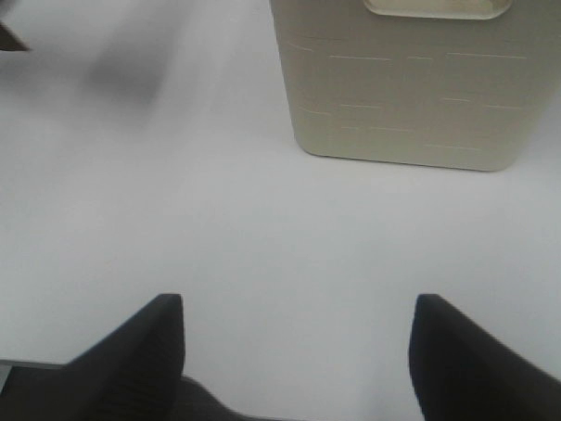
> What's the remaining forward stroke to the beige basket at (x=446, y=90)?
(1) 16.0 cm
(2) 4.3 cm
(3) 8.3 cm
1
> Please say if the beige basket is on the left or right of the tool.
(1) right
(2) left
1
